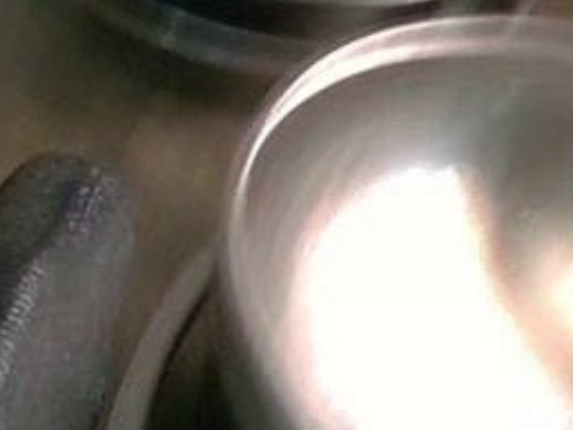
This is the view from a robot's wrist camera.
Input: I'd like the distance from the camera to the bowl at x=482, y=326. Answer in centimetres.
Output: Around 21 centimetres.
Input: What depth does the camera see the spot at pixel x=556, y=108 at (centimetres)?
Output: Around 20 centimetres.
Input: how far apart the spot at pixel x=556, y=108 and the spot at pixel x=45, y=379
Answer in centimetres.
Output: Around 16 centimetres.
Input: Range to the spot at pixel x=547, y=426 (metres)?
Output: Around 0.19 metres.
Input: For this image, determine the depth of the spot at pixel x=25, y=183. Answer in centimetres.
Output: Around 9 centimetres.
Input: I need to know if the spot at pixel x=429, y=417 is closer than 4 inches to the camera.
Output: No.
